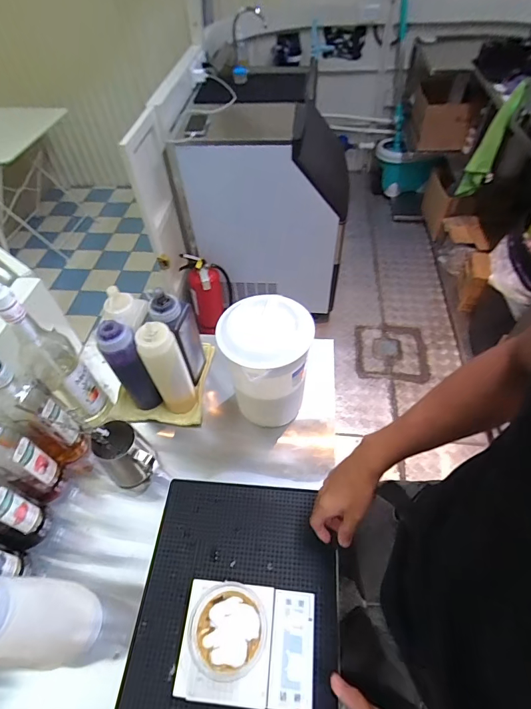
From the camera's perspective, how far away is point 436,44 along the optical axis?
1698 millimetres

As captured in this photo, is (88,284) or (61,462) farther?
(88,284)

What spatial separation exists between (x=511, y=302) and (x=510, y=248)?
215mm

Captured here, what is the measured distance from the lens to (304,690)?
490mm

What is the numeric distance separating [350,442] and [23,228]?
7.377 feet

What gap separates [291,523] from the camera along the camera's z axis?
2.117ft

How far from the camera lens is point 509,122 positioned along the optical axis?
145.0 centimetres

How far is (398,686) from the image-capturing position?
455 millimetres

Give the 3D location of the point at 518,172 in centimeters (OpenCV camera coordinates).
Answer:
(115.8, -83.2, 171.3)

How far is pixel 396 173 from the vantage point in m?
2.272

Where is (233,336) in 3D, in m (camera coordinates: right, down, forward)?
(-0.051, -0.028, 0.594)

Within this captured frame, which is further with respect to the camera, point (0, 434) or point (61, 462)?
point (61, 462)

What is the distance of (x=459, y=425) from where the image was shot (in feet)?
1.569

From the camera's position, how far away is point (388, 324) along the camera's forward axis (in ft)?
6.148

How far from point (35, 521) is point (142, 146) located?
1.138m

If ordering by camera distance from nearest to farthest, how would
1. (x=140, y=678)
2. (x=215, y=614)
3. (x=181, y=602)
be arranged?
(x=215, y=614)
(x=140, y=678)
(x=181, y=602)

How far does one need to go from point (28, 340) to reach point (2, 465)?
0.196 metres

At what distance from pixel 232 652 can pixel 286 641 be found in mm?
122

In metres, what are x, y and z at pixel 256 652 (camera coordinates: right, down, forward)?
(-0.011, 0.349, 0.439)

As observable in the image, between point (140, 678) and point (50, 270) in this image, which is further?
point (50, 270)

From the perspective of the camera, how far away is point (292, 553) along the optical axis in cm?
62.1

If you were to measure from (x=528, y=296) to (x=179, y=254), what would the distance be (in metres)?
1.315

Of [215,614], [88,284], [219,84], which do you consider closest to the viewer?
[215,614]
